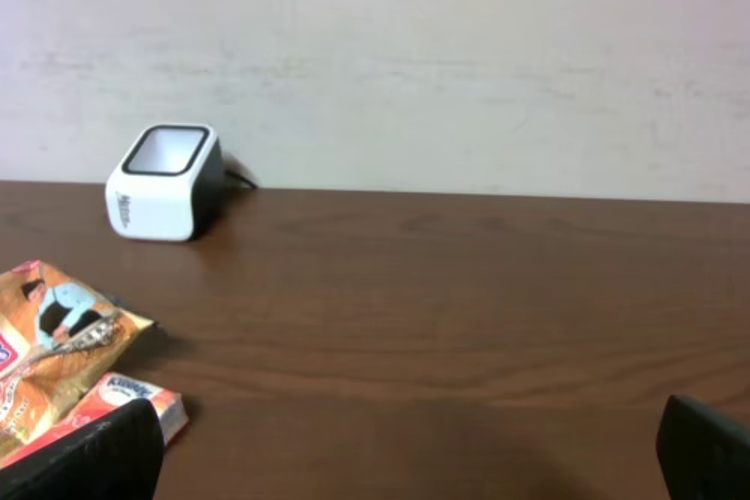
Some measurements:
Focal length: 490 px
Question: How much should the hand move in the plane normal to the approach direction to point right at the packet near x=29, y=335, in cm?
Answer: left: 23.3, down: 9.0

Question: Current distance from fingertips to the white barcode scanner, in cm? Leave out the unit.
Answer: 43.6

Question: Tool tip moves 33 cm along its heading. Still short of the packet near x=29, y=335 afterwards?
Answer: No

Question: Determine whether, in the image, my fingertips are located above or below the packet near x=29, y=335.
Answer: Below

